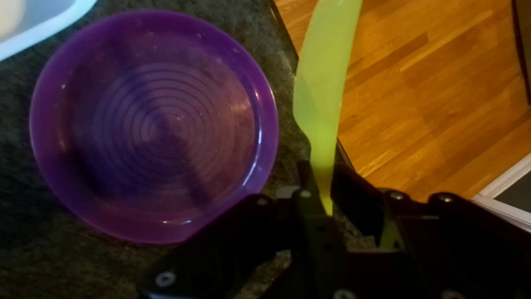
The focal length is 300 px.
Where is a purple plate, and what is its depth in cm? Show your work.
Location: (170, 125)
Edge pixels: (50, 188), (251, 57)
Size in the image = √((251 - 50)² + (188 - 57)²) = 240 px
Physical size ≈ 19.3 cm
Distance from the camera = focal length × physical size / size in the image = 300 × 19.3 / 240 = 24.1 cm
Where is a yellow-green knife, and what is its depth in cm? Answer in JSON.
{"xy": [325, 83], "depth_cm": 14.6}
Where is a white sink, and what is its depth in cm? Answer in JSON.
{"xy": [42, 30], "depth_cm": 23.0}
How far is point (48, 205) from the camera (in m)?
0.249
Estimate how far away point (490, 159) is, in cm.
148.8
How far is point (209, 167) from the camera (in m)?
0.280
